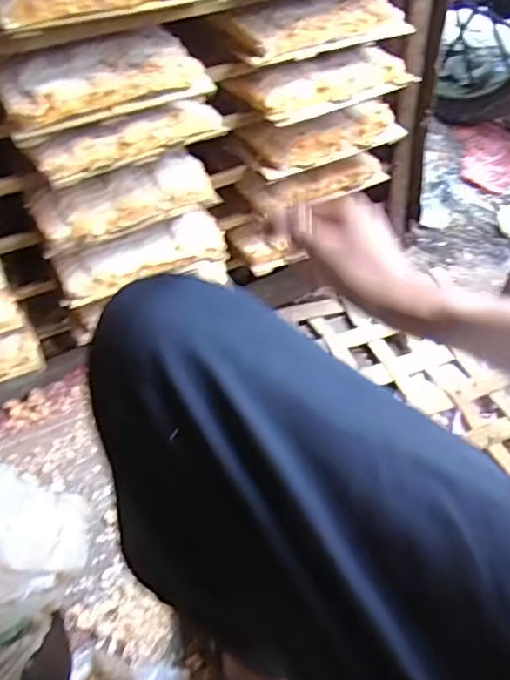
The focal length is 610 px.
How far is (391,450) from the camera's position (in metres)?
0.305

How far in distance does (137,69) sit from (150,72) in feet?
0.045

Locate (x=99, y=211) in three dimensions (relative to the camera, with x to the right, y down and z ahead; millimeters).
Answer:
(-182, -151, 707)

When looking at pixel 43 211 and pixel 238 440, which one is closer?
pixel 238 440

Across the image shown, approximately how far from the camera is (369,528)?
0.985 ft

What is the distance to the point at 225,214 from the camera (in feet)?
2.817

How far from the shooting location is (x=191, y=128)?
68.7 cm

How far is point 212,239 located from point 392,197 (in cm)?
33.6

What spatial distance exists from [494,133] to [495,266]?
457mm

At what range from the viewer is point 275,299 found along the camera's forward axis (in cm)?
94.5

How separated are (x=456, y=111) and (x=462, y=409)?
2.728ft

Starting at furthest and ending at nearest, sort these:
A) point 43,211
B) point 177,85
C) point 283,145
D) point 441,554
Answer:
point 283,145
point 43,211
point 177,85
point 441,554

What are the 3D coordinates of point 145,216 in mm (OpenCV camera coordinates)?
(-132, -150, 731)

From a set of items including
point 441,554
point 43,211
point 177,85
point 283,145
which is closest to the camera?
point 441,554

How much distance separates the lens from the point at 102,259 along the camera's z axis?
2.492 ft

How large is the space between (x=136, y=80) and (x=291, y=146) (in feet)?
0.820

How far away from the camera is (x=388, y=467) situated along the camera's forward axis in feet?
0.989

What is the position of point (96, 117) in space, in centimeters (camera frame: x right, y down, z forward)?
(-16.4, -22.9, 61.5)

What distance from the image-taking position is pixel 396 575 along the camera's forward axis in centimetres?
29.9

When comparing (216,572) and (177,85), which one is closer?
(216,572)

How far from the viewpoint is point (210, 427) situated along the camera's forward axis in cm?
30.1

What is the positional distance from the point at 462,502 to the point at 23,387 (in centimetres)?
71.8

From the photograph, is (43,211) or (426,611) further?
(43,211)
